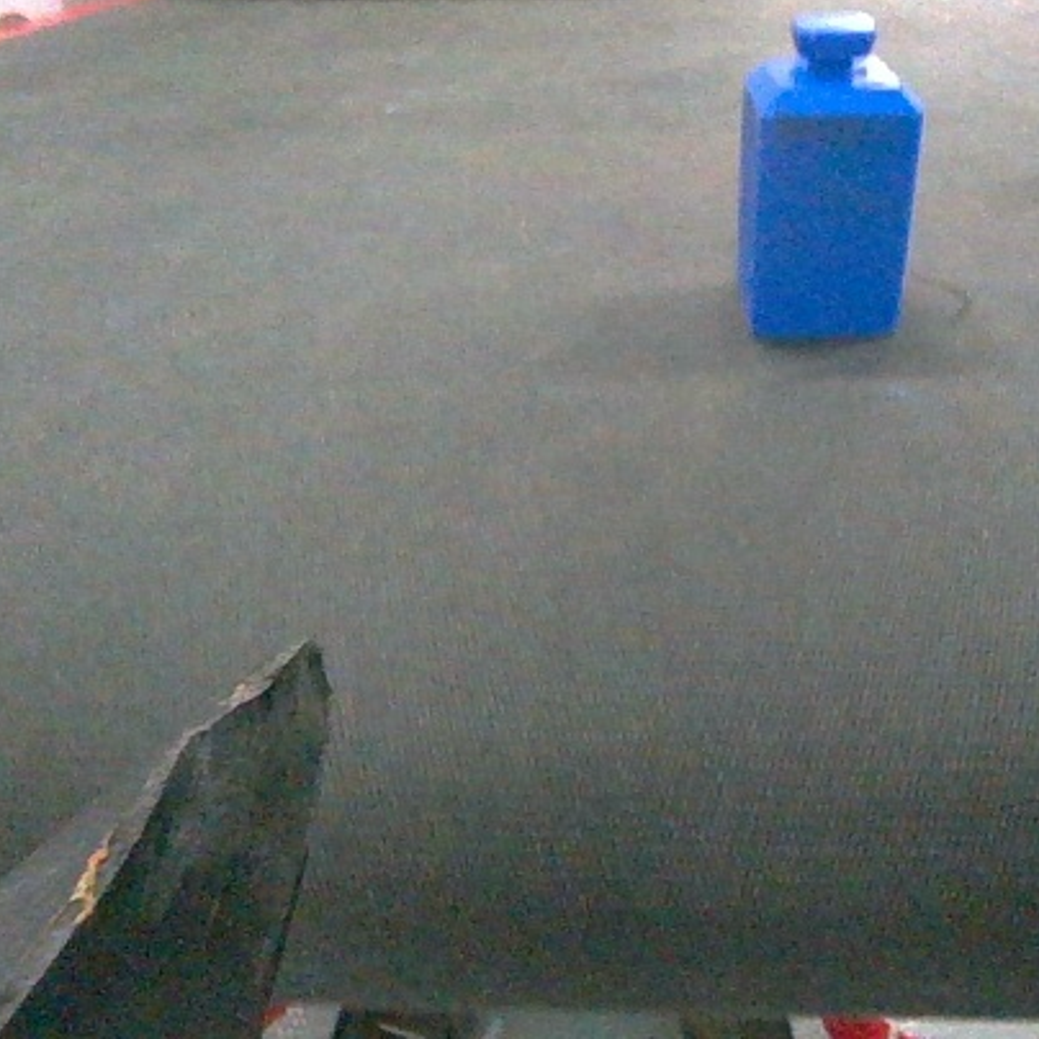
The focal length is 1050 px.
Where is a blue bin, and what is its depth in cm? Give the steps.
Location: (829, 119)
Edge pixels: (825, 337), (835, 13)
Size in pixels = √((835 − 825)² + (337 − 13)²) = 324 px
Real size ≈ 9.3 cm
Depth = focal length × real size ÷ size in pixels = 1050 × 9.3 ÷ 324 = 30.1 cm
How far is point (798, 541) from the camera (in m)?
0.240
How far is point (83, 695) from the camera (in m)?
0.207
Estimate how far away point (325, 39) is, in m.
0.773
